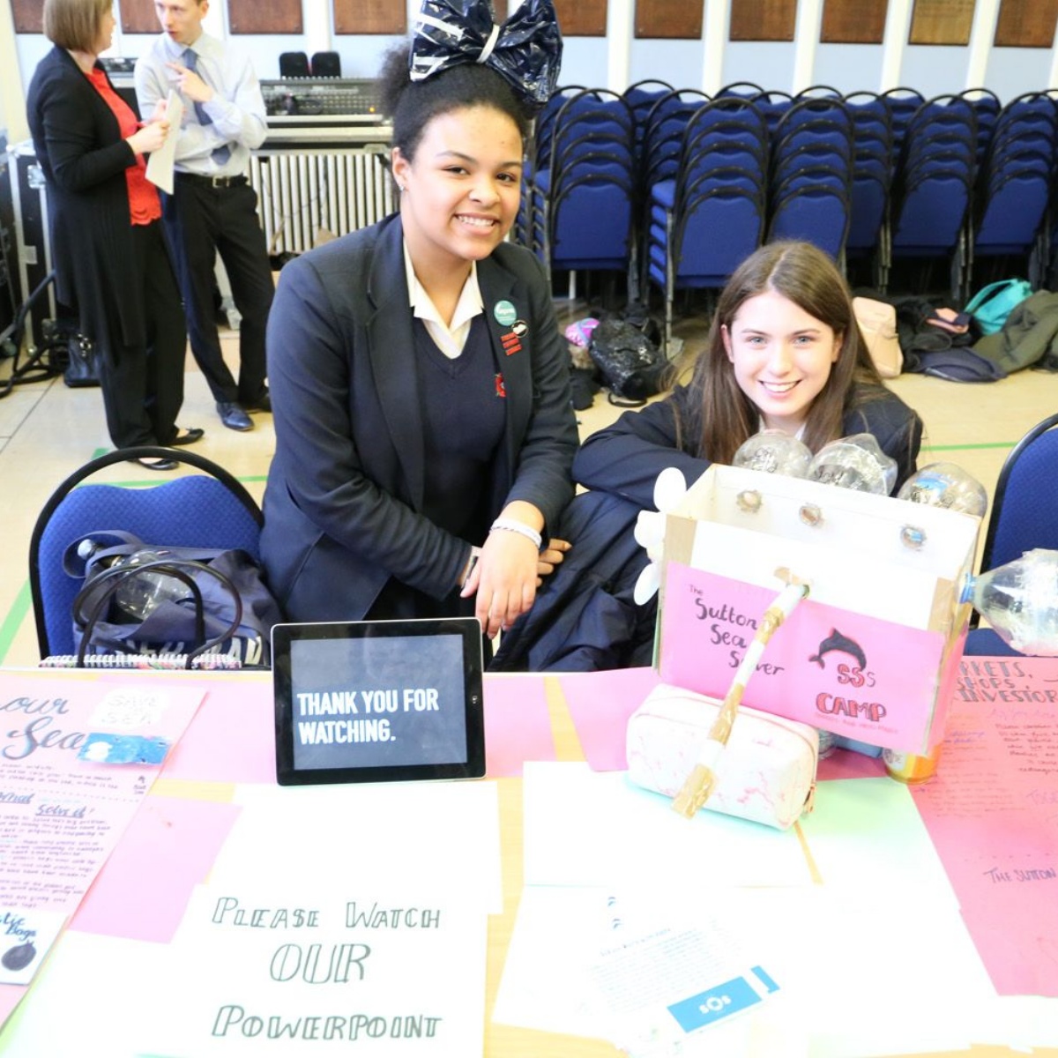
How far back from the lens is the black trousers located at (152, 361)? Reply in plain English.
=> I'd estimate 16.5 ft.
Is the striped tie in excess of 8 ft from the lens? Yes or no?
=> Yes.
The spot at (765, 810) is how far from the camera? Reply in plain English.
=> 7.0 ft.
Which of the spot at (163, 313) and the spot at (847, 608) is at the front, depth-wise? Reply in plain English.
=> I'd say the spot at (847, 608).
I'd like the distance from the camera to the spot at (792, 595). Reply in plain English.
=> Estimated at 6.9 ft.
How far apart are the spot at (163, 313) and the black trousers located at (152, 361) in real space, point to point? Reply in plain English.
=> 0.6 ft
What is the distance between the striped tie located at (203, 113) and the spot at (847, 608), measured point to point? Reply in plain English.
=> approx 11.3 ft
